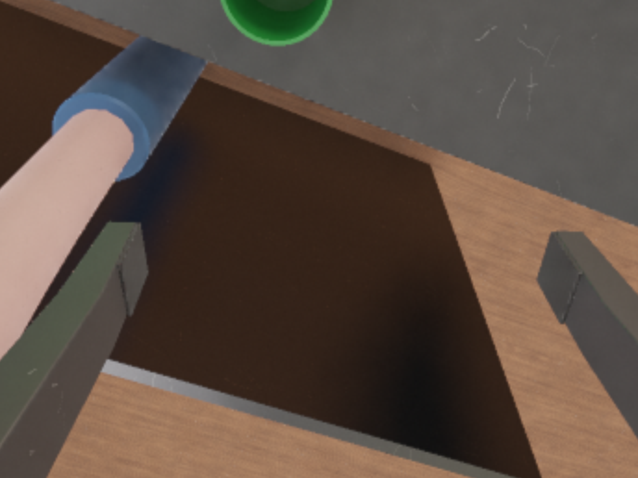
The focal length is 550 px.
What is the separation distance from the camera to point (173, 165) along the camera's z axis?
853 millimetres

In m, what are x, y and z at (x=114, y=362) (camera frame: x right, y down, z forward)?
(-0.202, 0.119, 0.548)

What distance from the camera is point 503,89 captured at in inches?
19.14

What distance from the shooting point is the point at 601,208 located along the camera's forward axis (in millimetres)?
557

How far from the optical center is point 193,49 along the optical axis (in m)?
0.466

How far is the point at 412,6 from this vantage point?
444mm

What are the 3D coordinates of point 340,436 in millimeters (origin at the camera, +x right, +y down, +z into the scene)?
(21, 207, 607)

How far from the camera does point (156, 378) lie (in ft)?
1.839

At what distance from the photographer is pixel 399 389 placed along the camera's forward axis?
2.215 feet

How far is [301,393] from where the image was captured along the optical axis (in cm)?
61.1

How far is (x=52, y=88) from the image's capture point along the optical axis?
0.891m
